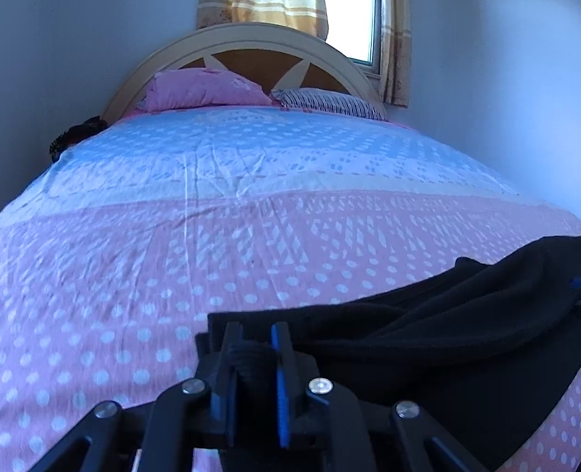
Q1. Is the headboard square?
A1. No, the headboard has a curved, arched top.

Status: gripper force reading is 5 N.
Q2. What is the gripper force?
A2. The gripper force is 5 N.

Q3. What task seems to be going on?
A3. The gripper seems to be handling a piece of black cloth on a bed, perhaps to fold or straighten it.

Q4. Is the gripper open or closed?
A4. It looks mostly closed, with dark cloth bunched between its fingers.

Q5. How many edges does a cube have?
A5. Twelve edges

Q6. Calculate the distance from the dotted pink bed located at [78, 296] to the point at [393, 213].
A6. 368 millimetres

